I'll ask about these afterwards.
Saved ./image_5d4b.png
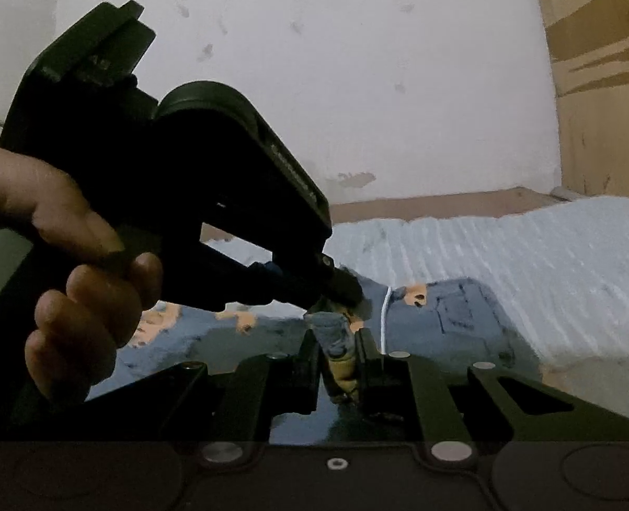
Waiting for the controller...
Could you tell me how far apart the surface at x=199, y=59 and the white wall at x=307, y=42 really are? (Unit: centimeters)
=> I get 47.8 centimeters.
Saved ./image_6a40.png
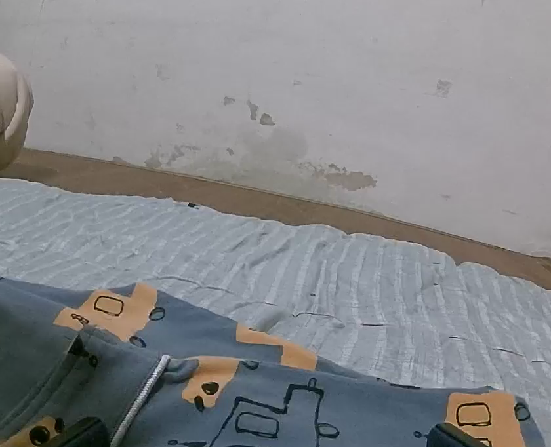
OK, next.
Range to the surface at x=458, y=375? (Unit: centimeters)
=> Looks like 27.4 centimeters.
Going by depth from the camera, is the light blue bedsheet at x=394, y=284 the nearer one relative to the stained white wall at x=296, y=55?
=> yes
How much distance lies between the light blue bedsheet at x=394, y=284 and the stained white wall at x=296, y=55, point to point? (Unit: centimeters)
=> Roughly 111.4 centimeters.
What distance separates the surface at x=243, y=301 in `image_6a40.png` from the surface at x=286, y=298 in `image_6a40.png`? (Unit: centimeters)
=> 3.8 centimeters or so.
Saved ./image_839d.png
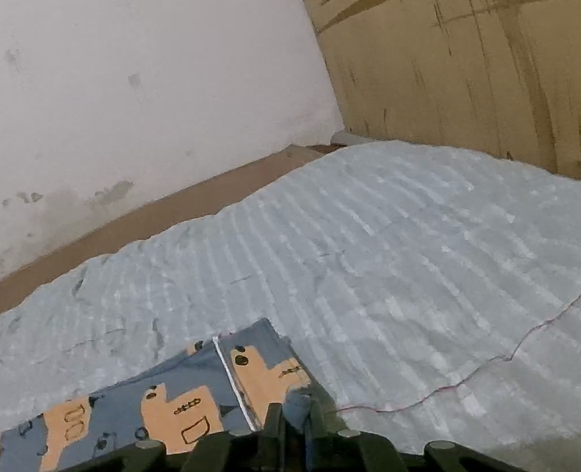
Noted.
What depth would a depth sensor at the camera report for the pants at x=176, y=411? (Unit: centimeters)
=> I'd estimate 20.5 centimeters.
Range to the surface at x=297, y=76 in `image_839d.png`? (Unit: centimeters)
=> It's 140.1 centimeters away.
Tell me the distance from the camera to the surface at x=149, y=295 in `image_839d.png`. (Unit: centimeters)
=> 41.5 centimeters.
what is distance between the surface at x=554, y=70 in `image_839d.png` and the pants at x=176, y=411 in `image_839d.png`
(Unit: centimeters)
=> About 58.1 centimeters apart.
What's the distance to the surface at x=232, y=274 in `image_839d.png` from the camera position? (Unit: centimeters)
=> Approximately 39.3 centimeters.
